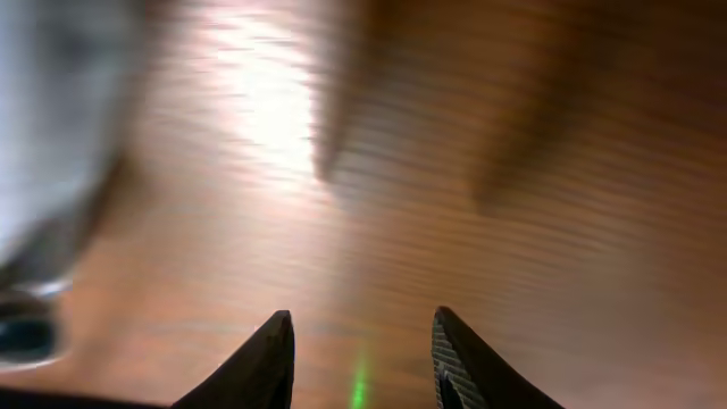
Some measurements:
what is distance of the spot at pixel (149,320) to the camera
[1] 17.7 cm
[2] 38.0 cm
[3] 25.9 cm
1
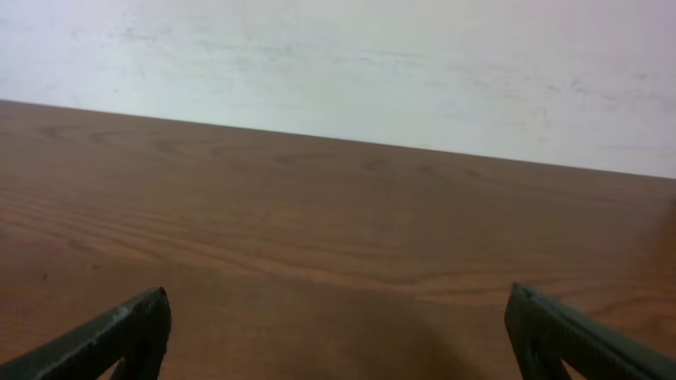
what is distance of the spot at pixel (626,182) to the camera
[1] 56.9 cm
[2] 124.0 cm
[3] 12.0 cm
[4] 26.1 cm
1
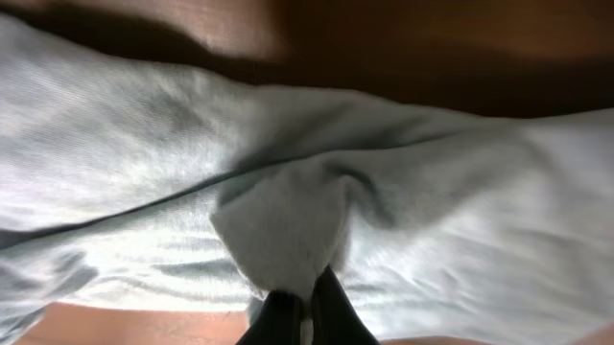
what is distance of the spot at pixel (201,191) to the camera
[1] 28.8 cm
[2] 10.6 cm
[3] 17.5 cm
2
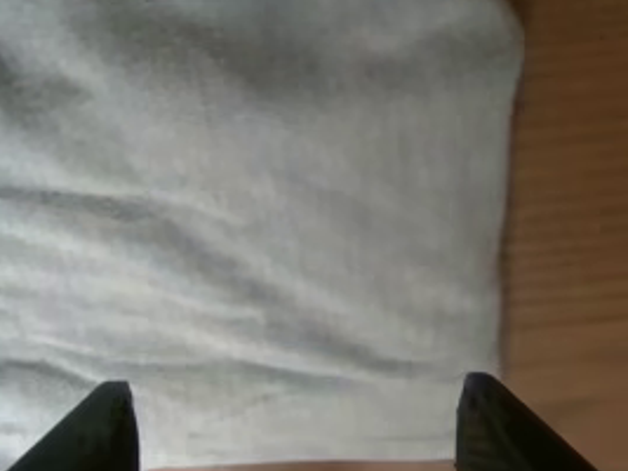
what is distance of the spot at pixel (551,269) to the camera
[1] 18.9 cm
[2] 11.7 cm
1
